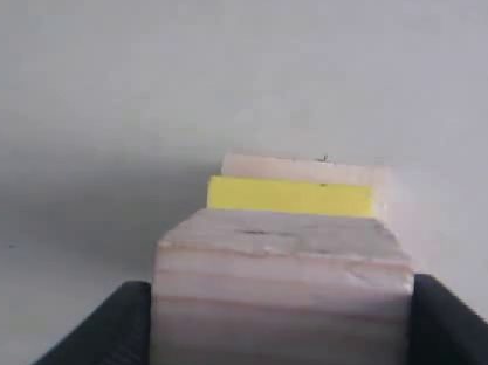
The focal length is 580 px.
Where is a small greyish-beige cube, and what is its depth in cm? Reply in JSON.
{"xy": [280, 309], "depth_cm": 11.6}
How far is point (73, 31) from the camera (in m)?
0.378
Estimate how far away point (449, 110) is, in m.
0.335
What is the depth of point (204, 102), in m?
0.360
